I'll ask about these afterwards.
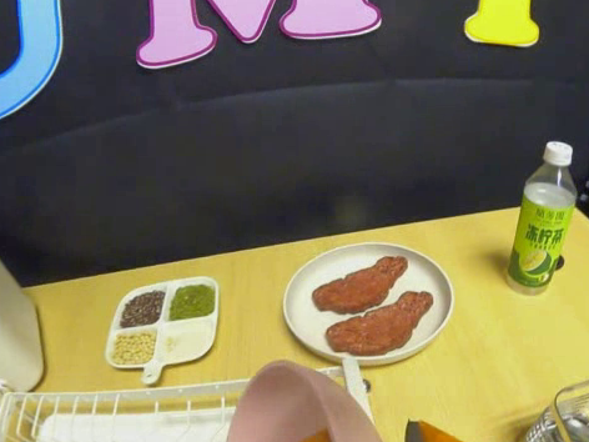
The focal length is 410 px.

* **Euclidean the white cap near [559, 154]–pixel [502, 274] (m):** 0.22
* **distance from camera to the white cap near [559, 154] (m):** 0.33
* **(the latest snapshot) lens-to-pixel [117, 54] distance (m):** 0.47
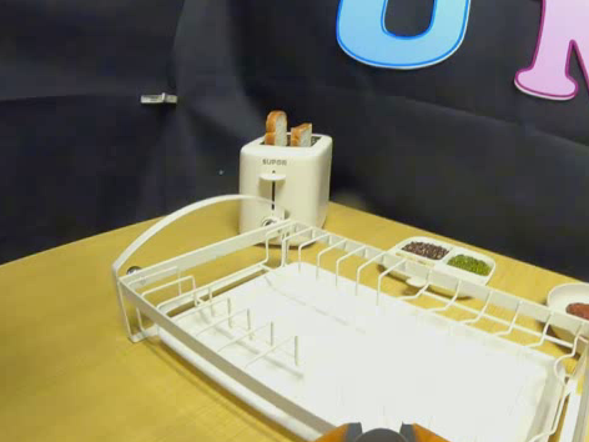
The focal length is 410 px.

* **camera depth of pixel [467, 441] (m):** 0.24
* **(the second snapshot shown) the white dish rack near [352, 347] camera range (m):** 0.35
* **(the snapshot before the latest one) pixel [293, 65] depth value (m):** 0.52
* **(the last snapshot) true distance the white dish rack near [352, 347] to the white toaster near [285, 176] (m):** 0.26
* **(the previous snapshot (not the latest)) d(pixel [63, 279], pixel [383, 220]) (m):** 0.58
